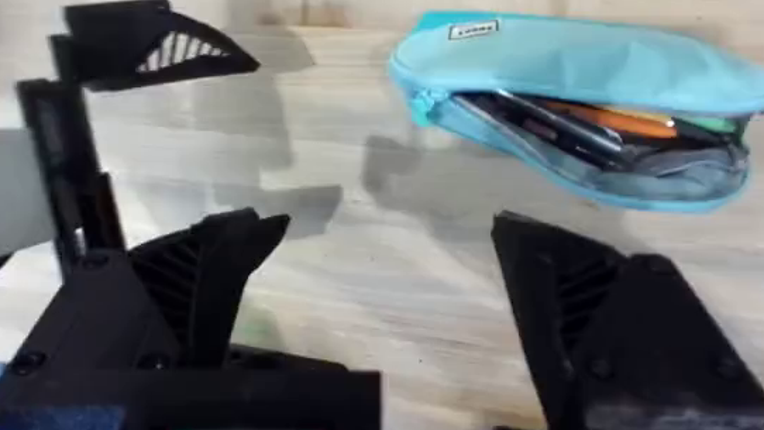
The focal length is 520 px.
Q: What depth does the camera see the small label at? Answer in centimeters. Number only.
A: 33.5
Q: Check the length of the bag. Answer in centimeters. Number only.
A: 22.1
